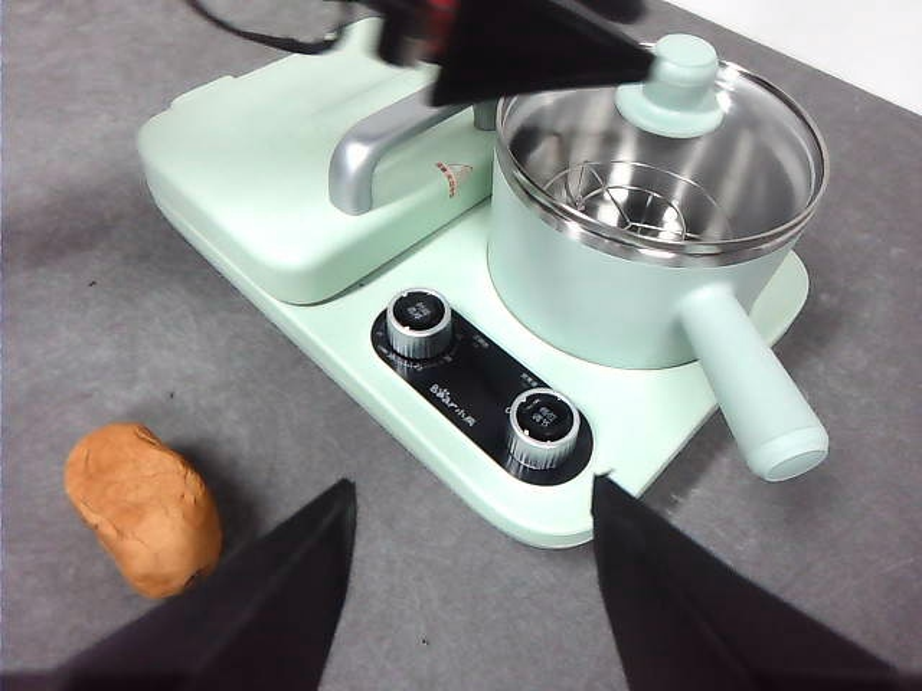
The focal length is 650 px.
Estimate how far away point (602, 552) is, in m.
0.111
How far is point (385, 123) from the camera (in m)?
0.340
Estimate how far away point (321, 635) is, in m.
0.102
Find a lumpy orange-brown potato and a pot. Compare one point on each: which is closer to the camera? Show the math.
Lumpy orange-brown potato: pixel (146, 503), depth ≈ 29.4 cm
Pot: pixel (654, 200), depth ≈ 37.1 cm
Compare the depths: 29.4 < 37.1
Closer to the camera: lumpy orange-brown potato
